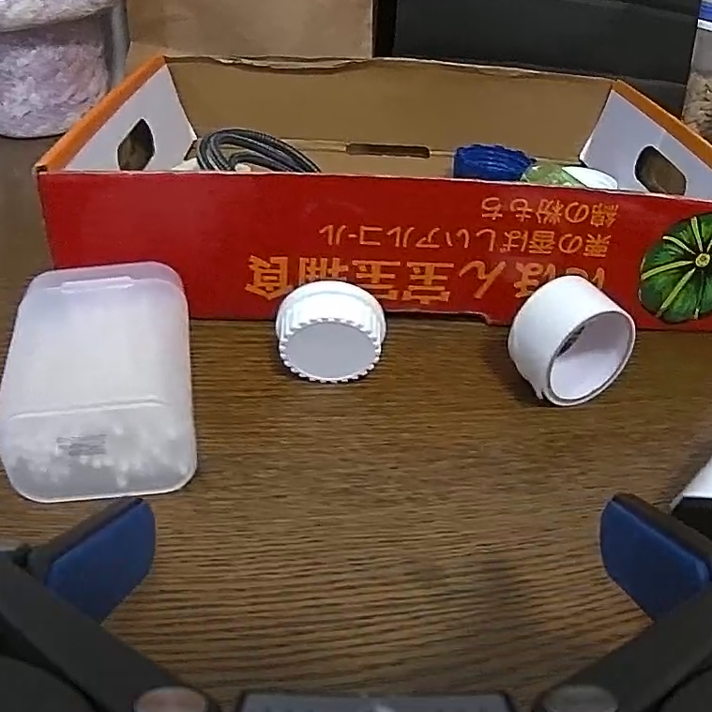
**What's the actual width across the white ribbed cap near [333, 326]? In inches, please.**
1.5 inches

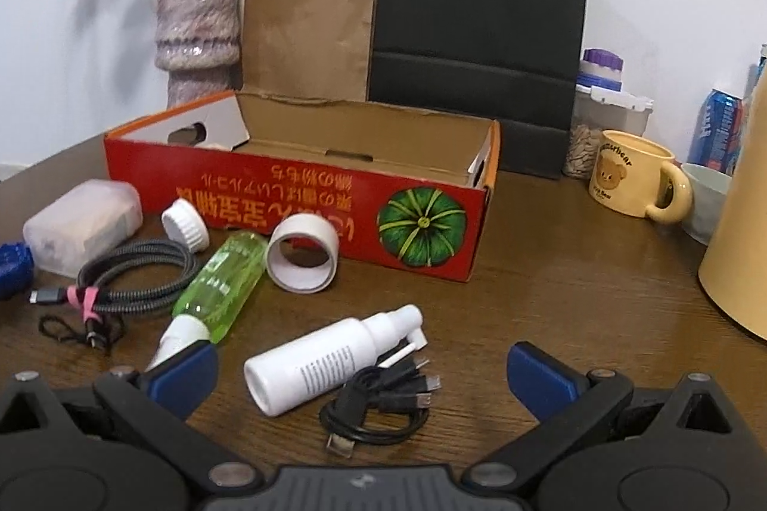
**What's the actual width across the green bottle near [226, 282]? In inches, please.**
1.2 inches

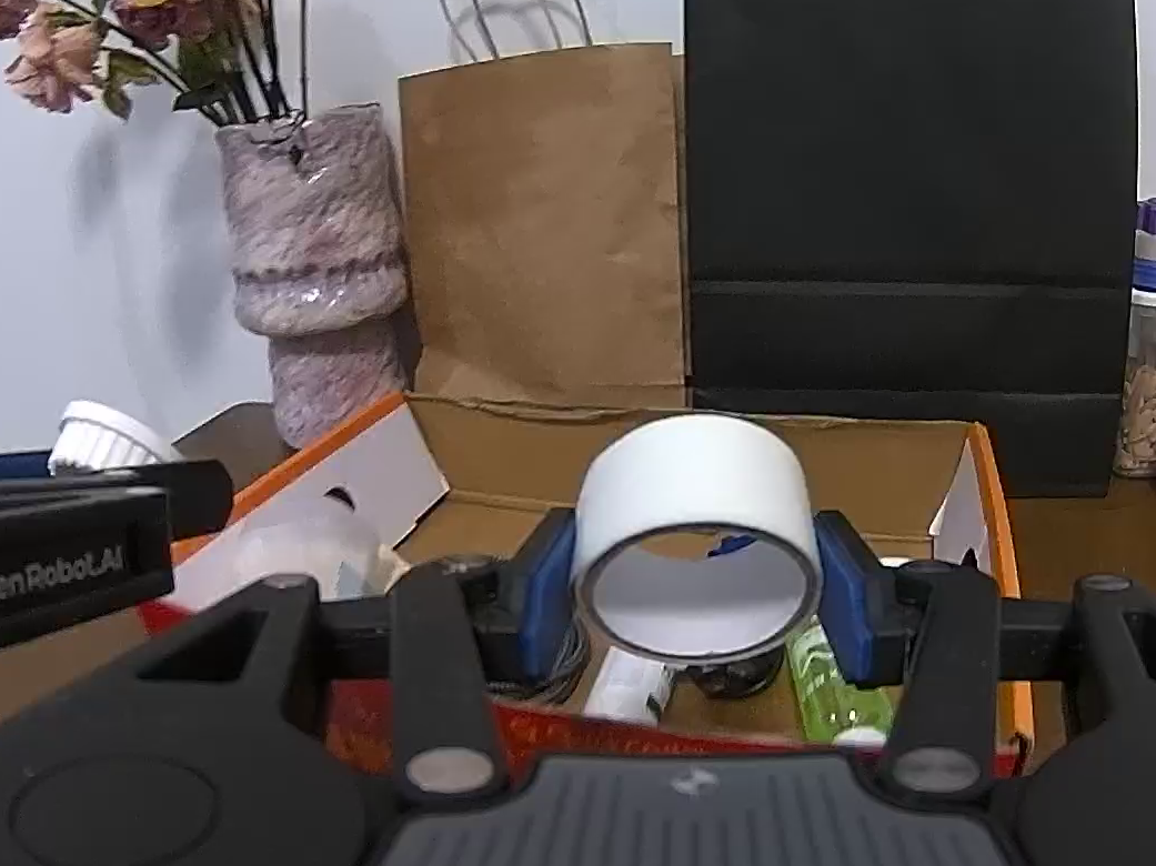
**What's the actual width across the white tape roll near [692, 471]? In inches, please.**
1.5 inches

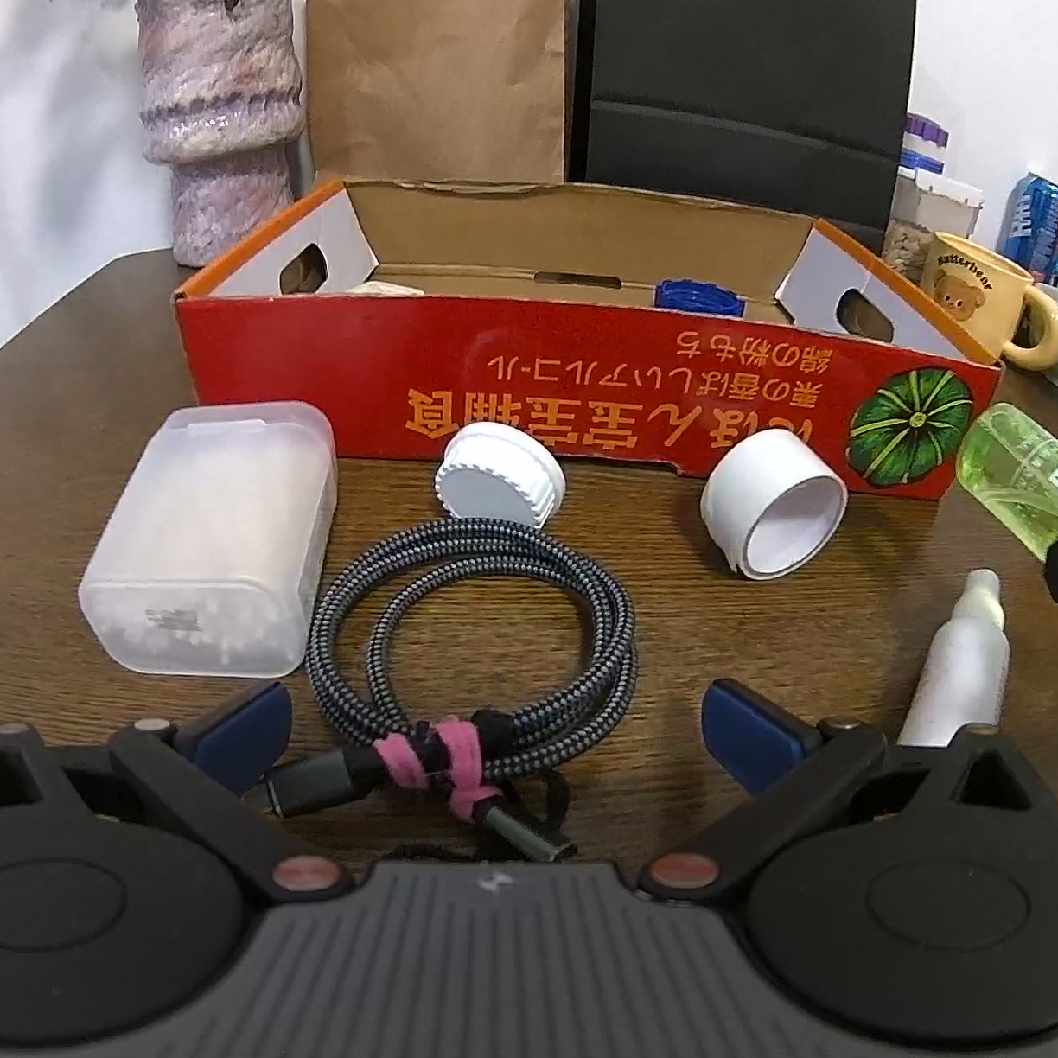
**What's the actual width across the white ribbed lid near [493, 474]? In inches, please.**
1.5 inches

